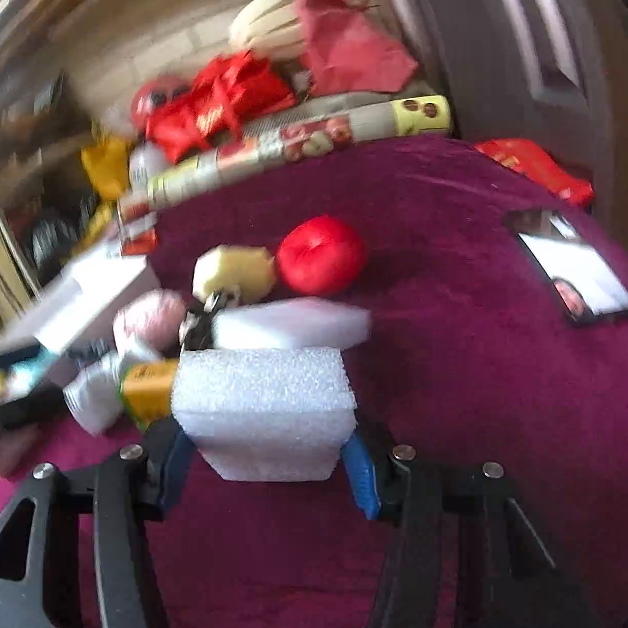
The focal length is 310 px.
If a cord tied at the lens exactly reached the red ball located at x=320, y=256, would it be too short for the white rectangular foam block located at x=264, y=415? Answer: no
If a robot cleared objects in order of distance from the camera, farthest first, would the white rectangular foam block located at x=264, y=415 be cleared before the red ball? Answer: no
